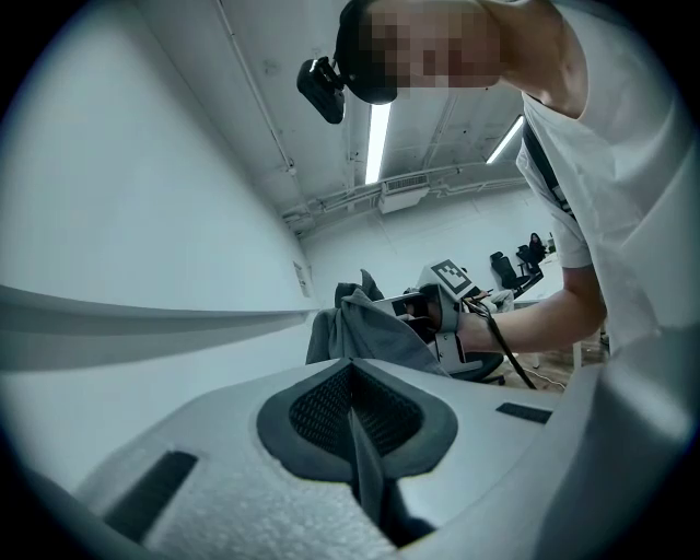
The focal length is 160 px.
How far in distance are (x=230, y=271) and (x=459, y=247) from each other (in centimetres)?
379.1

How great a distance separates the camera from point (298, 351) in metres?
1.665

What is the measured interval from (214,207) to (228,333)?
2.568ft

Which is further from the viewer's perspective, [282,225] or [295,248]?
[295,248]

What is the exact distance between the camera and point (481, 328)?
191 mm

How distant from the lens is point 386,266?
9.988 ft

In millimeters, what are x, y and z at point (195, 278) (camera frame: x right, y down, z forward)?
(-659, -6, 567)

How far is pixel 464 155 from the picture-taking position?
8.794 ft

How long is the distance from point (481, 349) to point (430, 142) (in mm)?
3278

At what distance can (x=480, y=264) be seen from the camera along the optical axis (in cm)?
299.7

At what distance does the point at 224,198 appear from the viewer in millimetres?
968

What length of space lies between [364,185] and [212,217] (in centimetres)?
199.5

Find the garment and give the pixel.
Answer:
(366, 335)

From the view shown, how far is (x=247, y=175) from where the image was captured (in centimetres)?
149.6

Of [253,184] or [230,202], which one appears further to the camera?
[253,184]

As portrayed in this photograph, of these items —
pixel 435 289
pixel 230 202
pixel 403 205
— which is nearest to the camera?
pixel 435 289

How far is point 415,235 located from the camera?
3.140 meters

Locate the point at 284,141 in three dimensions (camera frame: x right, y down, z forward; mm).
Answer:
(-723, -1576, 1505)
